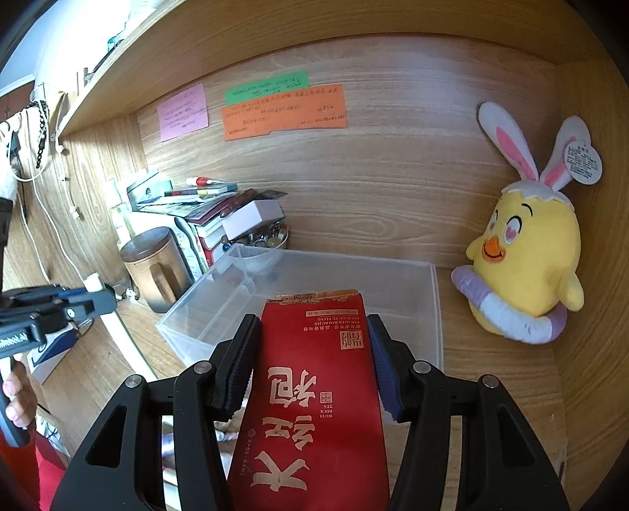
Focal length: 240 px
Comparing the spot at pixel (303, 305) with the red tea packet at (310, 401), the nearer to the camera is the red tea packet at (310, 401).
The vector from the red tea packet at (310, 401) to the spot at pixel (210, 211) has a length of thirteen inches.
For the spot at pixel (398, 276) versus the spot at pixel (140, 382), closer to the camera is the spot at pixel (140, 382).
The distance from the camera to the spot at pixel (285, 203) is fifteen inches.
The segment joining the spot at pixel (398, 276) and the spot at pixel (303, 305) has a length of seven inches.
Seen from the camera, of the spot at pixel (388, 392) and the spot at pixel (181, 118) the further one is the spot at pixel (181, 118).
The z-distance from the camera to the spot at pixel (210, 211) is fourteen inches.
